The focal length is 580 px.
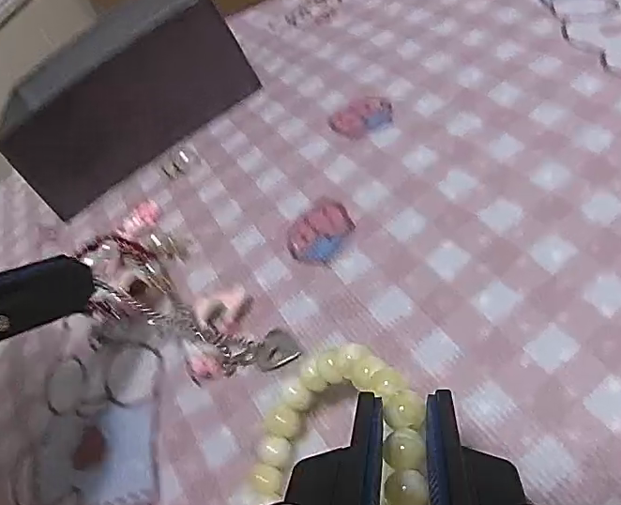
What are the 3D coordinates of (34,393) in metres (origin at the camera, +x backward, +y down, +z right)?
(-0.244, 0.064, -0.131)

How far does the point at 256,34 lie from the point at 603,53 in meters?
0.238

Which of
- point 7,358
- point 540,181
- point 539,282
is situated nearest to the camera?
point 539,282

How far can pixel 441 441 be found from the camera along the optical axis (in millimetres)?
97

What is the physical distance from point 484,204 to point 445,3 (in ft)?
0.538

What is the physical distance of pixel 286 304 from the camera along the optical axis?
207 millimetres

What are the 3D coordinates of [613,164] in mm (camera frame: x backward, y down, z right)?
(-180, -31, 104)

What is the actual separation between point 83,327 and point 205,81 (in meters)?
0.145

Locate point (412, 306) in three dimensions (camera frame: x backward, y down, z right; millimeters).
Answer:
(-182, 17, 32)

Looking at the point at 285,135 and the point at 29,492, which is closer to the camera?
the point at 29,492

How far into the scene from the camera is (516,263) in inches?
6.87

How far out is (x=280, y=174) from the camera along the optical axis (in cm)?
26.0

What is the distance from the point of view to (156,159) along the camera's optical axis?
32.4 centimetres

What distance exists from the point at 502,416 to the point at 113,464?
139mm

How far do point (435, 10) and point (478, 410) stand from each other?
0.234 metres

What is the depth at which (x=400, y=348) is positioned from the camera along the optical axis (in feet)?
0.573

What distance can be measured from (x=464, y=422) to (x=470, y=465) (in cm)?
6.1

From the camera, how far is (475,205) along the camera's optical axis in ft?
0.649

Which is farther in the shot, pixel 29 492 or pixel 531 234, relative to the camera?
pixel 29 492

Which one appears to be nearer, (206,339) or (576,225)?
(576,225)

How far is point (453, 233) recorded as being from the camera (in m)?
0.194

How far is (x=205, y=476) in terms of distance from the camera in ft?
0.579

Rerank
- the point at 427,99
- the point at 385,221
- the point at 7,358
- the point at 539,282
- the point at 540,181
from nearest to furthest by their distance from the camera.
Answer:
the point at 539,282, the point at 540,181, the point at 385,221, the point at 427,99, the point at 7,358
